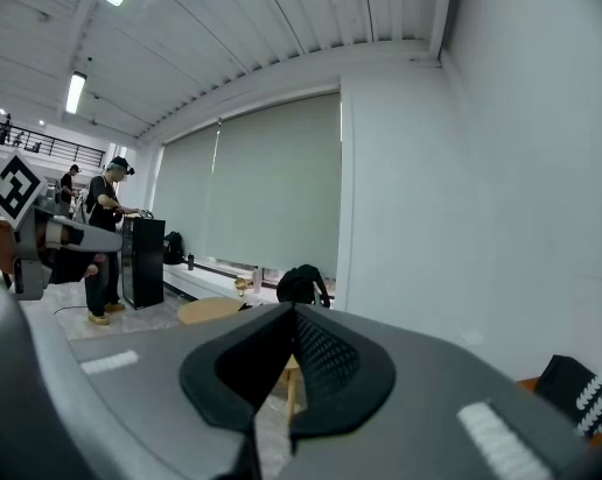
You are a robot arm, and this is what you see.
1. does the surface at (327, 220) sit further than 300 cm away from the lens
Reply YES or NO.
NO
